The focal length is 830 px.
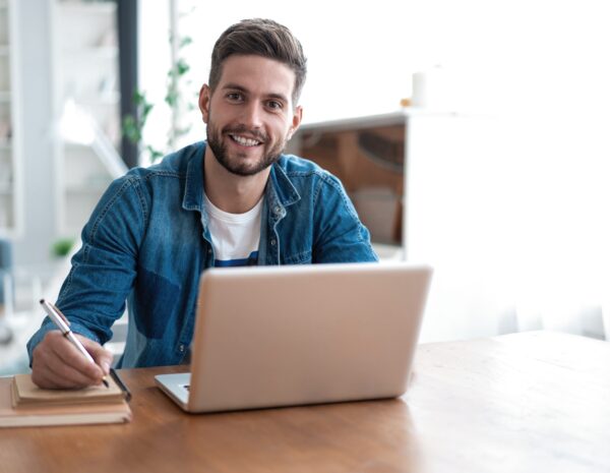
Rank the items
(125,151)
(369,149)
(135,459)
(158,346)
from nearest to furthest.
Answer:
(135,459), (158,346), (369,149), (125,151)

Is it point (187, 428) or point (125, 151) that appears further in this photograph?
point (125, 151)

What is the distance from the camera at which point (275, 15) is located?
3928 mm

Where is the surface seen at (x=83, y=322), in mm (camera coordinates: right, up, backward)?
(-380, -149, -1428)

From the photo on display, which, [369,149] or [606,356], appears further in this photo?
[369,149]

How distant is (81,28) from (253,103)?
226 inches

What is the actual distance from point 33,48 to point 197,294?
5.83 metres

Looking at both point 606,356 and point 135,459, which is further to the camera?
point 606,356

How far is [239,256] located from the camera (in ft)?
5.61

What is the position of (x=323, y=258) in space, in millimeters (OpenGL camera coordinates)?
(40, -48, -1773)

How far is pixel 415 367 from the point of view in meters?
1.39

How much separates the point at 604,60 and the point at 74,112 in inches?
128

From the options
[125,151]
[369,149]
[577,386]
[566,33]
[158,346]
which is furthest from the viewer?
[125,151]

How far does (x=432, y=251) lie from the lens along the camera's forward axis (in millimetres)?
2854

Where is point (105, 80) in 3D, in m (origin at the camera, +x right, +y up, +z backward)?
(-1.64, 1.28, -6.84)

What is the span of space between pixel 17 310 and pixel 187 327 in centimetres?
517

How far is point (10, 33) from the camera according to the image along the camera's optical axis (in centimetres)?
675

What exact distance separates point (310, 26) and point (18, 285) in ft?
13.9

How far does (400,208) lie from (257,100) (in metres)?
1.61

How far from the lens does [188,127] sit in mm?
4320

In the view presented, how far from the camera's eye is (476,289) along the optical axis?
2893 millimetres

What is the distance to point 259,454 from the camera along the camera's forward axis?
0.96 m

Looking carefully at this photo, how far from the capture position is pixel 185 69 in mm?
3918
